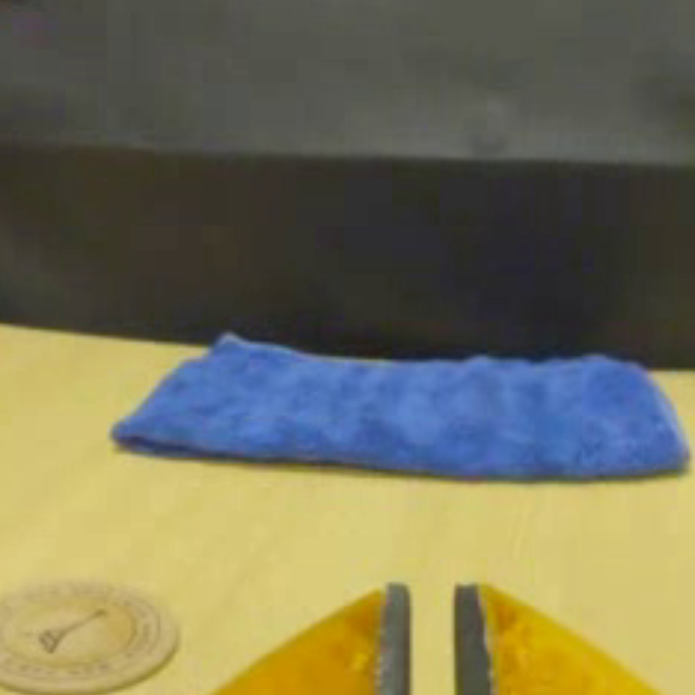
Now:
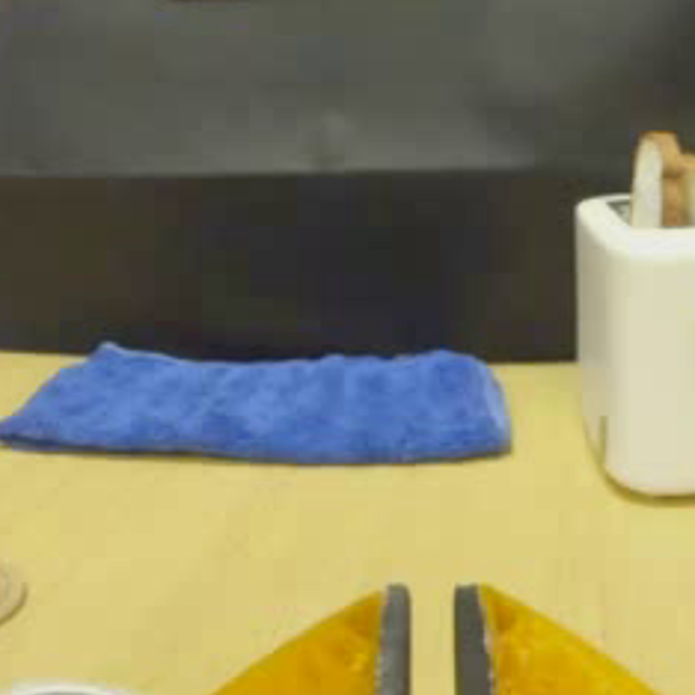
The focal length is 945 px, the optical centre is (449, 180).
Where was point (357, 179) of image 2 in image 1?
[520, 169]
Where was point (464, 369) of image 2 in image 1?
[627, 377]
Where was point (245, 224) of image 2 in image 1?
[391, 212]
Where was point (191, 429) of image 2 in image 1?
[342, 437]
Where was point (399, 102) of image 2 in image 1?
[570, 88]
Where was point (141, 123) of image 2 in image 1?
[280, 98]
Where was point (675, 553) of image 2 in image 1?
out of view
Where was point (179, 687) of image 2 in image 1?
out of view
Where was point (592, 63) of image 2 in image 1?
out of view
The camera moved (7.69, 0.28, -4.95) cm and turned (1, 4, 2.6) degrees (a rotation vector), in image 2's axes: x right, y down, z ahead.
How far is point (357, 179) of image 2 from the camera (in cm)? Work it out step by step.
Same point in image 1: (520, 169)
Lens distortion: small
With the camera's turn undone = (520, 169) rotated by (-1, -4, -2.6) degrees = (454, 184)
Parallax in x = 454 - 357 = 97 px
Pixels from centre = 454 - 449 = 5 px
Depth = (focal length × move right - pixels from centre × move ahead) / parallax = (945 × 7.69 - 5 × (-4.95)) / 97 = (7267.05 - (-24.75)) / 97 = 7291.8 / 97 = 75.2 cm
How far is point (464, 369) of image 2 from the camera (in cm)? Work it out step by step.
Same point in image 1: (627, 377)
Lens distortion: too large to triangulate
Depth by eye ≈ 69.9 cm
